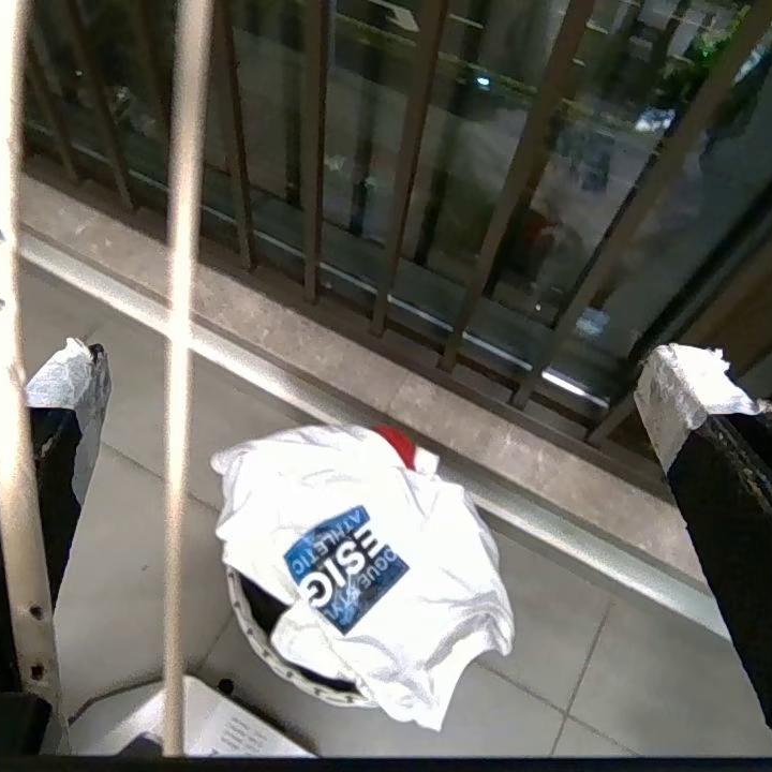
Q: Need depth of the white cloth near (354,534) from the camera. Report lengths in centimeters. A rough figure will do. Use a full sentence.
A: The distance between the lens and the white cloth near (354,534) is 97 cm.
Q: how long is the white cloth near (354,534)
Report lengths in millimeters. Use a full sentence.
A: A ruler laid along the white cloth near (354,534) would read about 451 mm.
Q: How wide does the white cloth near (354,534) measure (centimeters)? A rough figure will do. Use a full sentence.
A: The real-world width of the white cloth near (354,534) is close to 31 cm.
